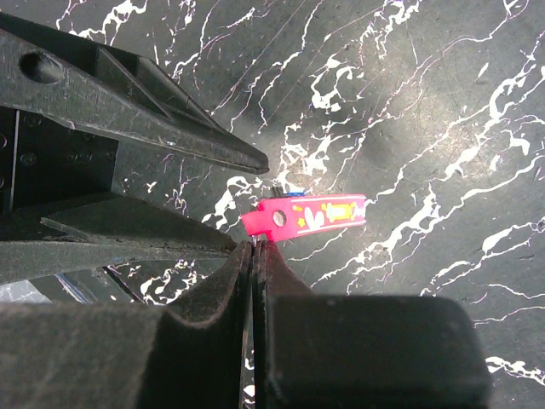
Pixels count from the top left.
What distance separates the table at <443, 110> from the camera, in millimeters? No need to be exact.
254 millimetres

From this vantage point, how far off is the spot at <107, 14>, in millimeters? No need to be exact.
305 millimetres

The spot at <492, 118> and the spot at <209, 209>: which one is nearer to the camera?
The spot at <492, 118>

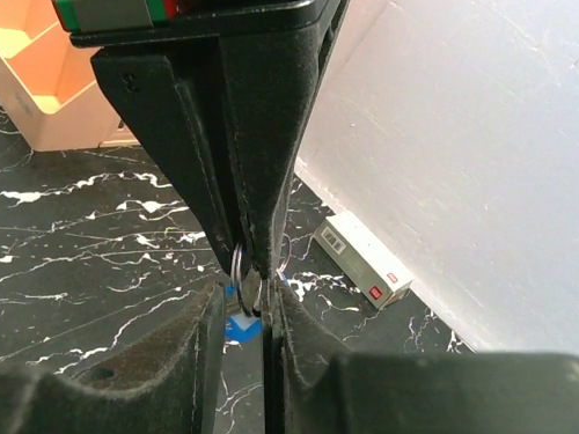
What distance separates the small white box at <361, 259> from the camera, in millimeters? No need to be exact.
503 millimetres

From this vantage point, how far off is the spot at <39, 358>, in millimeters? No need to be exact.
270 millimetres

The spot at <55, 163> and the spot at <366, 237>: which one is nearer to the camera?
The spot at <55, 163>

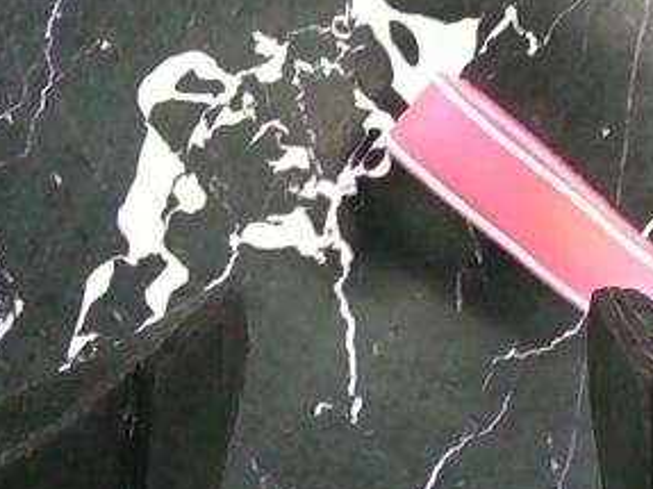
What distance separates the spot at <372, 139> from the camera, in millimeters? No need to be exact.
188 millimetres

From this vantage point, how far off is the spot at <431, 12>, in millimeters? No need to be exact.
176 millimetres

